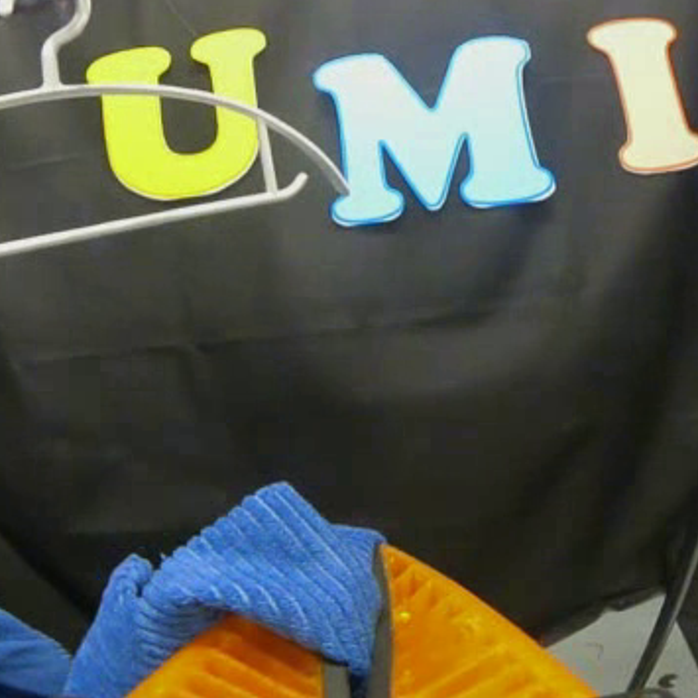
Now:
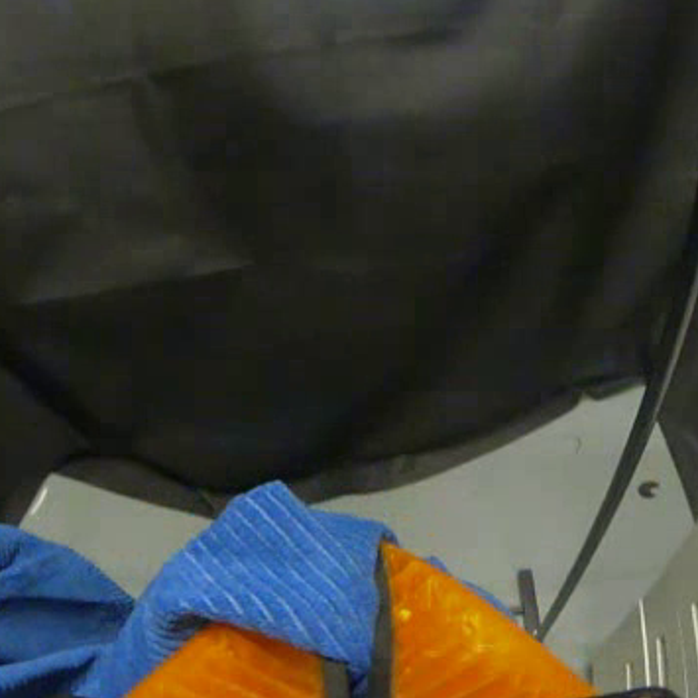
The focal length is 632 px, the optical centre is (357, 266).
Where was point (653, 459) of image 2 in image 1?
[672, 657]
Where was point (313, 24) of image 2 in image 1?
[351, 306]
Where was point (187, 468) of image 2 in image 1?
hidden
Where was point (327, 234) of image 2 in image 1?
[363, 493]
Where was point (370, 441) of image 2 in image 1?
hidden
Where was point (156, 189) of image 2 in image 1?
[202, 448]
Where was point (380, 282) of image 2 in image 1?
[412, 533]
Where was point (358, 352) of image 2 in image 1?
hidden
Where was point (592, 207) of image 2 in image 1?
[612, 452]
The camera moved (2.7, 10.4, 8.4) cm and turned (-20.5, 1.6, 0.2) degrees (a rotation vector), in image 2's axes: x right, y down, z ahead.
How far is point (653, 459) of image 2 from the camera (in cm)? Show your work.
Match in image 1: (672, 657)
Lens distortion: too large to triangulate
Depth ≈ 117.9 cm
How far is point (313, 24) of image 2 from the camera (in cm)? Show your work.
Match in image 1: (351, 306)
Lens distortion: too large to triangulate
Depth ≈ 81.9 cm
